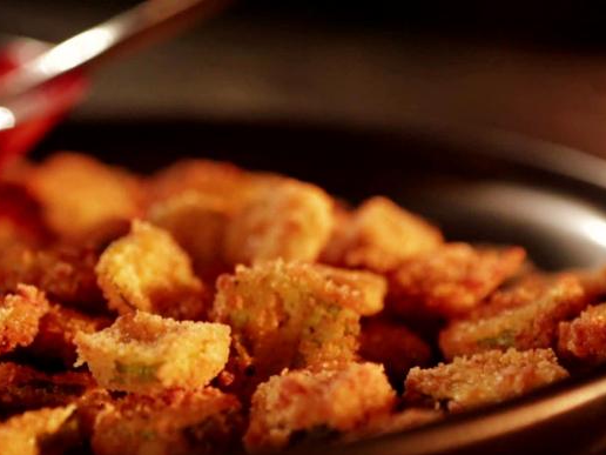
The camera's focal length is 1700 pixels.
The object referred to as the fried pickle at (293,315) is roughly 3.3 centimeters long.
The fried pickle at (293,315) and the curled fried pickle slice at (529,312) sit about 4.6 centimeters from each other.
